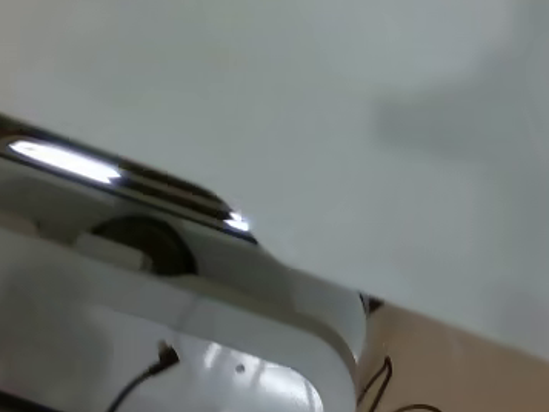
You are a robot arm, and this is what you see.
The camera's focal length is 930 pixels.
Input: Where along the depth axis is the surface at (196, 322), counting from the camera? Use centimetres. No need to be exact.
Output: 55 cm.
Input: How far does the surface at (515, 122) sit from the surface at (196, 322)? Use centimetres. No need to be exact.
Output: 22 cm.
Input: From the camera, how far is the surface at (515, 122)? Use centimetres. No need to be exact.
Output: 47 cm.
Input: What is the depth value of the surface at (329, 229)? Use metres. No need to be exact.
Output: 0.50 m.
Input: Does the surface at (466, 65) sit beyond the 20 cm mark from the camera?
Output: Yes.
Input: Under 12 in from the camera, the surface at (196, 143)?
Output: No.
